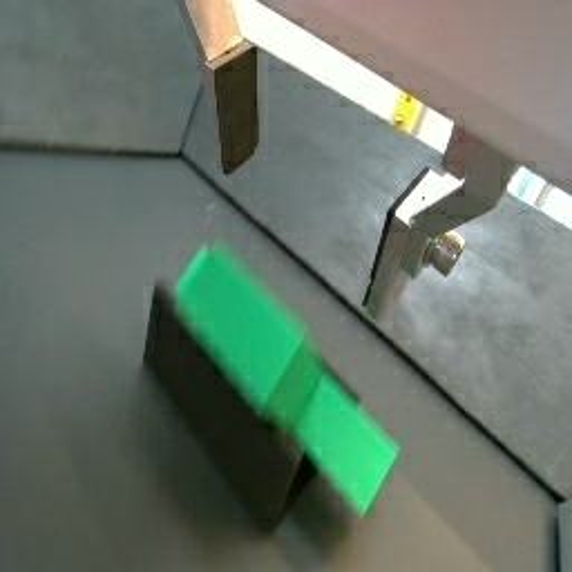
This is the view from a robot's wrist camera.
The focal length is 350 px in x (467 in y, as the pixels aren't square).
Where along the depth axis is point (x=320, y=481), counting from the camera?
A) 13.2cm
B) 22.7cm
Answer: B
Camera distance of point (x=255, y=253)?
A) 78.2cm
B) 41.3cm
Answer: B
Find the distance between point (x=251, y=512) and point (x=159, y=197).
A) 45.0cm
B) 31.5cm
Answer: B
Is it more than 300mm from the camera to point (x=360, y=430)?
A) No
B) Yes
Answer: A
